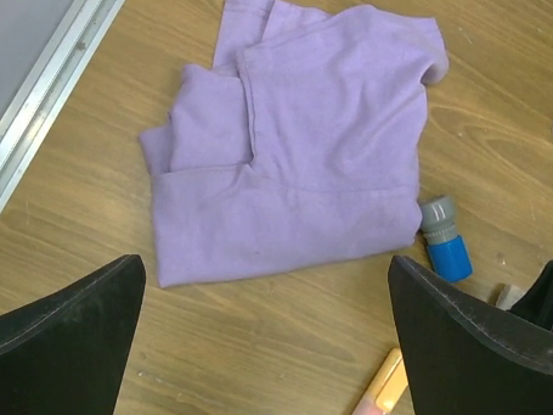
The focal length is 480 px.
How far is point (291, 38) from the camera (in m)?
0.362
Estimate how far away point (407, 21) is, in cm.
39.2
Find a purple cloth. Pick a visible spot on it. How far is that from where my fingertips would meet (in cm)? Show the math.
Where the fingertips would meet: at (264, 267), depth ≈ 14.9 cm
Purple cloth: at (283, 157), depth ≈ 33.4 cm
Forward = object depth − fingertip depth = 33.4 − 14.9 = 18.5 cm
Right of the fingertips ≈ 0.5 cm
Down from the fingertips ≈ -5.3 cm
Straight-line distance = √(forward² + right² + down²) = √(18.5² + 0.5² + (-5.3)²) = 19.3 cm
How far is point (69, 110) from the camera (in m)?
0.340
